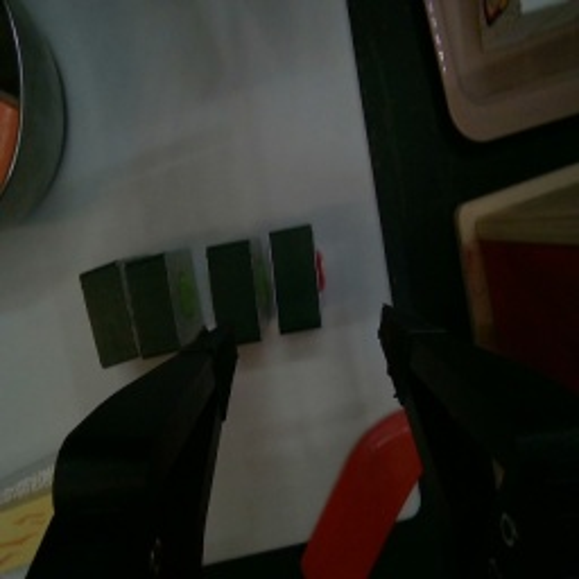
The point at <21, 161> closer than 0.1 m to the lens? no
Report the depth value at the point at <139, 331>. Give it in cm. approx. 18.1 cm
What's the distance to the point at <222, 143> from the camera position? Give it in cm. approx. 20.4 cm
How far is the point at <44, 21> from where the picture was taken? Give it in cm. approx. 20.7 cm
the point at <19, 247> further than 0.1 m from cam yes
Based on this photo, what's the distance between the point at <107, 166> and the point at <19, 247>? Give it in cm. approx. 6.8 cm
